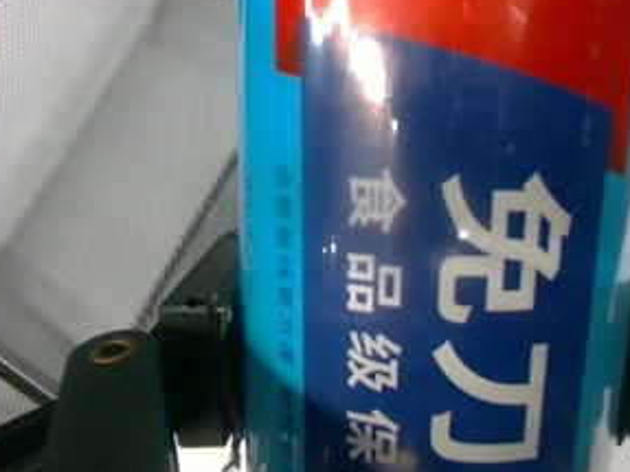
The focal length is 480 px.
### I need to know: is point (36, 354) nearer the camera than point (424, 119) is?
no

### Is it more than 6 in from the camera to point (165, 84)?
yes

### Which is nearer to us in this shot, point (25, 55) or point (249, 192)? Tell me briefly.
Comparing point (25, 55) and point (249, 192), the smaller distance from the camera belongs to point (249, 192).

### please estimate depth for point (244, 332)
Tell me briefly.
Point (244, 332) is at a depth of 2.9 in.

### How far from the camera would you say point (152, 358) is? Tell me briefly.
Looking through the camera, point (152, 358) is about 2.6 in away.

